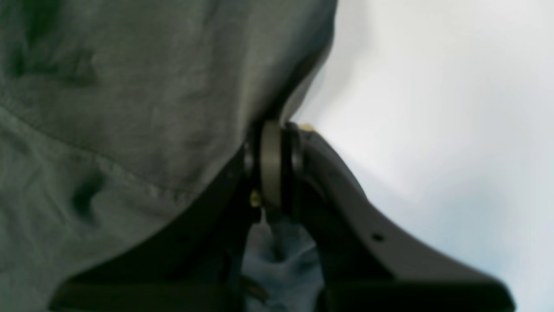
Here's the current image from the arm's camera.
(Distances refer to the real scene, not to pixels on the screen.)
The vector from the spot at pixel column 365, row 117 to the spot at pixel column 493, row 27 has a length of 3.0 in.
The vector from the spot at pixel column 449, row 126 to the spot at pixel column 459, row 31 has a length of 1.9 in.
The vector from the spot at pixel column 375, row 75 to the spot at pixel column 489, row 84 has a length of 2.6 in.
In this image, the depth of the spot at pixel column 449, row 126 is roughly 5.2 in.
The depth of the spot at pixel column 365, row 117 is 4.8 in.
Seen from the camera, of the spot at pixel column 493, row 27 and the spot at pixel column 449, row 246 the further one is the spot at pixel column 449, row 246.
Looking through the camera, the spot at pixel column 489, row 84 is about 5.0 in away.
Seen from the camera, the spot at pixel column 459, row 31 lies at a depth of 4.5 in.
